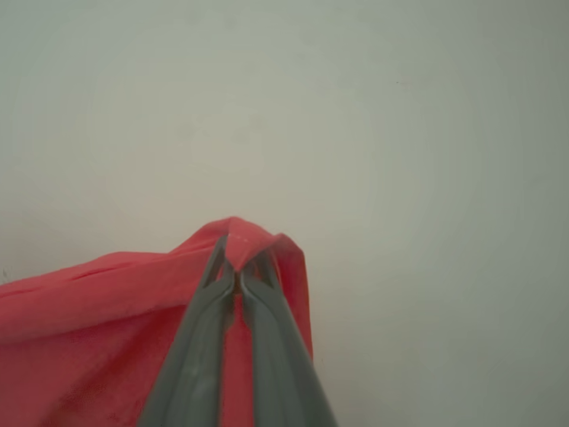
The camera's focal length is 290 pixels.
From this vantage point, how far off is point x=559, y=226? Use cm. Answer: 30.3
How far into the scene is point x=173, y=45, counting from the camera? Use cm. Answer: 36.1
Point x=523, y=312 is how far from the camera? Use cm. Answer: 32.0
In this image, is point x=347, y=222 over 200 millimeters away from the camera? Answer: yes
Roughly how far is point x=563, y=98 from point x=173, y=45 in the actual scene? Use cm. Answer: 41.5
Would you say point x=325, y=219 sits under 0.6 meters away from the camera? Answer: yes
